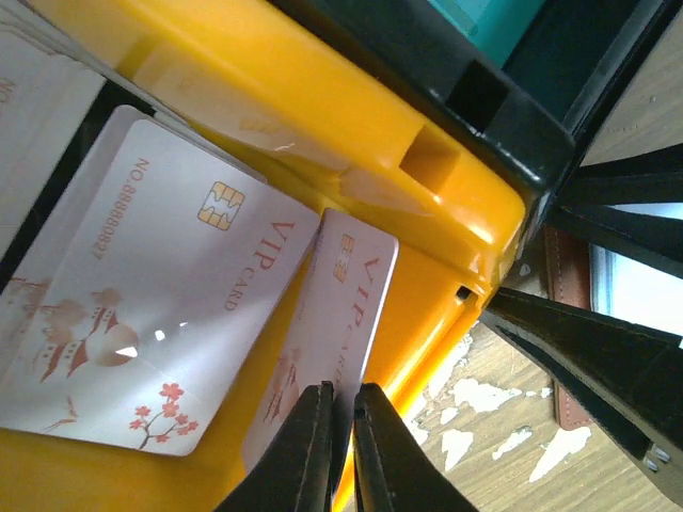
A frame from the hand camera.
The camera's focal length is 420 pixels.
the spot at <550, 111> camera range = 10.0 centimeters
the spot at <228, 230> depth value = 11.1 centimeters
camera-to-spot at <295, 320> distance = 12.1 centimeters
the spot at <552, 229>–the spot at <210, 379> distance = 12.9 centimeters
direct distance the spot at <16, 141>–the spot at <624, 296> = 20.6 centimeters
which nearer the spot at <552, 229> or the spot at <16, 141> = The spot at <16, 141>
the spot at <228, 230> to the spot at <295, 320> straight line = 3.2 centimeters
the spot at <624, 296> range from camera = 16.6 centimeters
